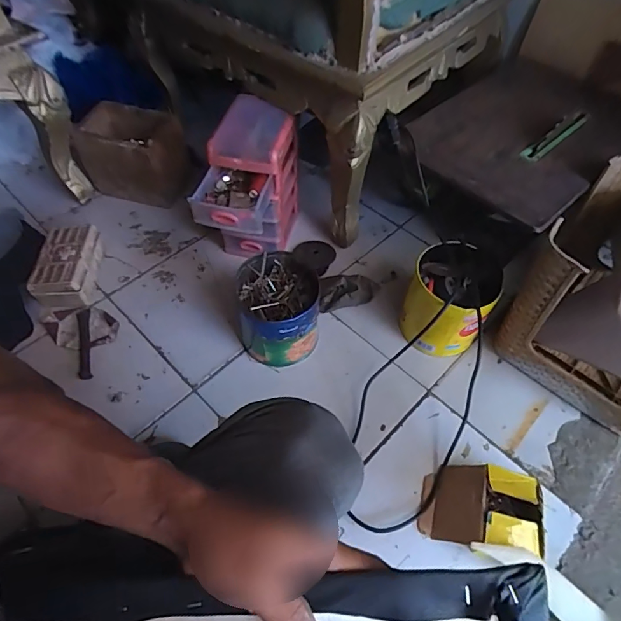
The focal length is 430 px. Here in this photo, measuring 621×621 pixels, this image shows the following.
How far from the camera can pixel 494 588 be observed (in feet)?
0.884

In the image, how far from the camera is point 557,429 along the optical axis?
74.1cm

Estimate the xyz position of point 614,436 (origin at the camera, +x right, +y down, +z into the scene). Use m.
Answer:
(0.517, 0.214, 0.740)

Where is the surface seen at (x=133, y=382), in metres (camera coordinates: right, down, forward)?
(-0.314, 0.128, 0.772)

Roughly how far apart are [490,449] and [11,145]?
3.921 feet

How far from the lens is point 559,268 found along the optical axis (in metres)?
0.594

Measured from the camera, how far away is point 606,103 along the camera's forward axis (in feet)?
3.001

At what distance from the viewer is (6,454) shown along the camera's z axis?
337 mm

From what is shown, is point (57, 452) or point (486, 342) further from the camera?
point (486, 342)

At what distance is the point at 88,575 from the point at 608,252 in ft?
3.604

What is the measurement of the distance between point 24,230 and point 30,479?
2.627 feet

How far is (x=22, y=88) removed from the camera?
0.749 metres

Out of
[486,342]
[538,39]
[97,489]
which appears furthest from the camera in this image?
[538,39]

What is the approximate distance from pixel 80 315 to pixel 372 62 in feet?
2.263

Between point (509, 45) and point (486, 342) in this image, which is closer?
point (486, 342)

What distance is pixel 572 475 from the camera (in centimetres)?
69.7

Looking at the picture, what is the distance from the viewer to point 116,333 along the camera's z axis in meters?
0.822

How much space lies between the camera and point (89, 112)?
95.4cm

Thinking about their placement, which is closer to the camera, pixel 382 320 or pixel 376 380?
pixel 376 380

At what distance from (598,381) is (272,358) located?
0.587 m

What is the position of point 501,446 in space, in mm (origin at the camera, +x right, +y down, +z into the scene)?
(319, 226, 724)

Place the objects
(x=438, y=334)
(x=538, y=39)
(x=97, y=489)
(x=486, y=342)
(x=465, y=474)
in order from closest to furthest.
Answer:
(x=97, y=489) → (x=465, y=474) → (x=438, y=334) → (x=486, y=342) → (x=538, y=39)

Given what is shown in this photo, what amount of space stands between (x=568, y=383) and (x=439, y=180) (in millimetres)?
423
